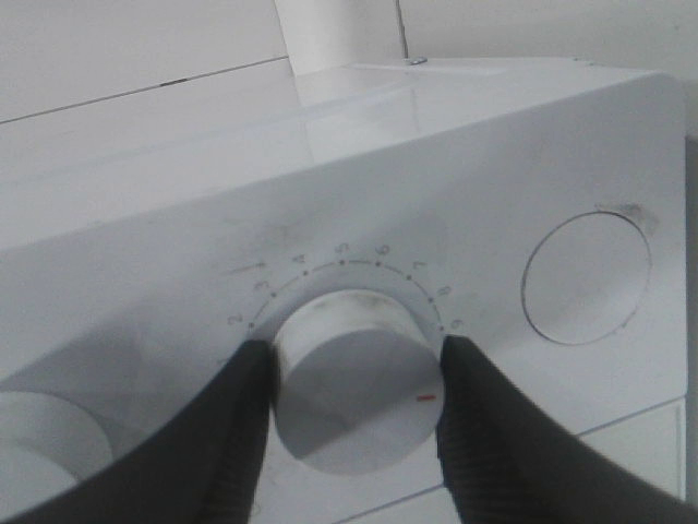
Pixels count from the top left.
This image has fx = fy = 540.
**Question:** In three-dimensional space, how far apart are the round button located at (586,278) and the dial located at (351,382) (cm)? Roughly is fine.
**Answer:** 7 cm

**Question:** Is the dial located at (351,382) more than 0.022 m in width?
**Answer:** Yes.

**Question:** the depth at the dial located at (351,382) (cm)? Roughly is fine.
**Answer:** Depth: 11 cm.

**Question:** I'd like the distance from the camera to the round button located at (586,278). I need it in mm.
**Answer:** I'd say 135 mm.

